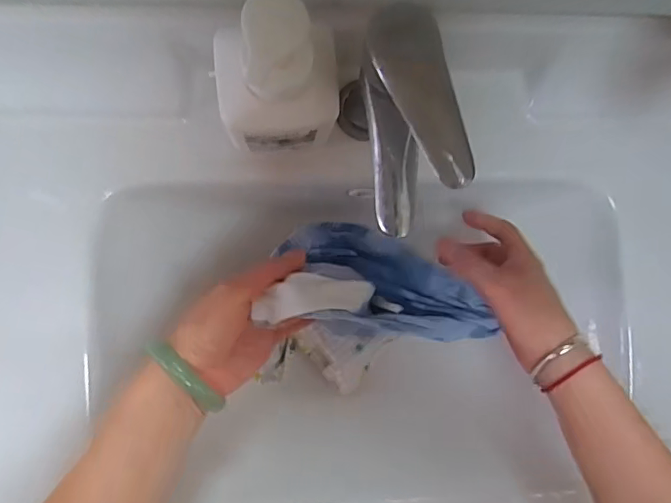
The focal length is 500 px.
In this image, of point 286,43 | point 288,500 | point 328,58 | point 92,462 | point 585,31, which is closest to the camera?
point 286,43

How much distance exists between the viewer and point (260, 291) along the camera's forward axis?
14.03 inches

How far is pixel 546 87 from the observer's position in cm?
45.5

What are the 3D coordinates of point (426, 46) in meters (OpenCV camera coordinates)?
(0.052, -0.117, 0.286)

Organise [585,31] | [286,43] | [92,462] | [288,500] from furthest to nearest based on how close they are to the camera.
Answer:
1. [288,500]
2. [585,31]
3. [92,462]
4. [286,43]

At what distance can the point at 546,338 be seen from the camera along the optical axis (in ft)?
1.142

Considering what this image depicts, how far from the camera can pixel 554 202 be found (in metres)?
0.496

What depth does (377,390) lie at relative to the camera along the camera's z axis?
522mm

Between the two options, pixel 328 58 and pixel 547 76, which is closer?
pixel 328 58

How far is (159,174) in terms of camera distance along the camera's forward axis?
488 mm

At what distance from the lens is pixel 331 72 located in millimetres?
350

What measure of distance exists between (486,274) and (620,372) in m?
0.210

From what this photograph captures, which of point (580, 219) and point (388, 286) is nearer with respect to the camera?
point (388, 286)

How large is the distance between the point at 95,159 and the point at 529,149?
413 mm

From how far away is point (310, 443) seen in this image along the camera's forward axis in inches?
19.60

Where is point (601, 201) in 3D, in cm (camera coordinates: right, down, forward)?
(25.0, -4.7, 47.1)

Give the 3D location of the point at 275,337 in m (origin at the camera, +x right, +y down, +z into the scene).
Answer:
(-0.049, 0.070, 0.408)

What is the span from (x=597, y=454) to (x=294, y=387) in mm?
279

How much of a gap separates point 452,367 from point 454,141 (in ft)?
1.005

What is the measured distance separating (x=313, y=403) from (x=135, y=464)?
9.03 inches

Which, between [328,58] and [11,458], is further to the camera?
[11,458]

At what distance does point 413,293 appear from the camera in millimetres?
423

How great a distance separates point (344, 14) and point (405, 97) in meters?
0.118
